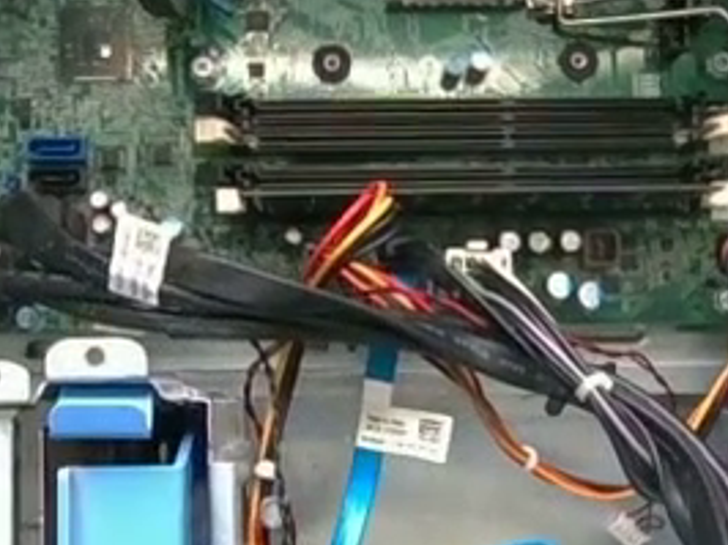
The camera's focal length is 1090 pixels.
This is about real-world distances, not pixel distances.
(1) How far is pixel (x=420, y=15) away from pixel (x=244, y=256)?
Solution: I'd say 91mm.
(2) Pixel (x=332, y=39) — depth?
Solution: Estimated at 337mm.
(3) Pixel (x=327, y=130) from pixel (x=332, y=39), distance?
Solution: Approximately 32mm.
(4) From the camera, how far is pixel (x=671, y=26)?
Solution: Looks like 333mm.
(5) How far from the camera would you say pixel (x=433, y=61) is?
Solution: Pixel (x=433, y=61) sits about 338mm away.
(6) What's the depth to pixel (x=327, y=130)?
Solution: Approximately 324mm.
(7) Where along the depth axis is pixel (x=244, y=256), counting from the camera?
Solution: I'd say 328mm.
